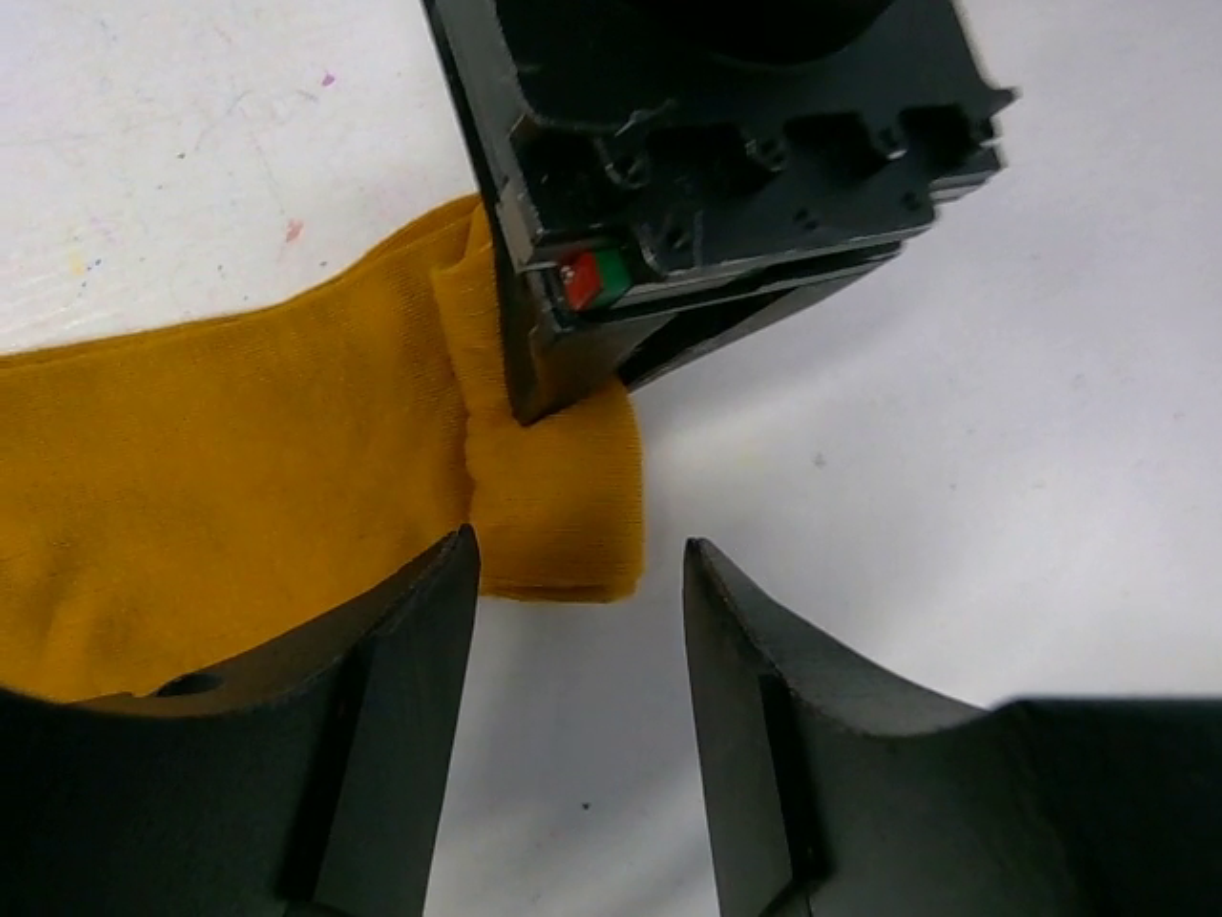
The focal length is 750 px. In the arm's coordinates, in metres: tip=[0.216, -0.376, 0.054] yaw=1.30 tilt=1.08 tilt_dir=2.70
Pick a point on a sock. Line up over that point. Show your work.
Sock: pixel (214, 478)
Spot straight below the gripper: (559, 556)
Gap right in the image ≈ -0.075 m
Gap up in the image ≈ 0.016 m
Image right, in the arm's axes = (cos(yaw), sin(yaw)) = (cos(1.30), sin(1.30)) = (0.267, 0.964)
Image up, in the arm's axes = (-sin(yaw), cos(yaw)) = (-0.964, 0.267)
Move = gap right * image right + gap up * image up = -0.075 * (0.267, 0.964) + 0.016 * (-0.964, 0.267) = (-0.035, -0.068) m
New position = tip + move = (0.216, -0.376) + (-0.035, -0.068) = (0.181, -0.444) m
Length of the move = sqrt((-0.035)^2 + (-0.068)^2) = 0.076 m
Lined up already (within 0.02 m)? 0.076 >= 0.02, so no
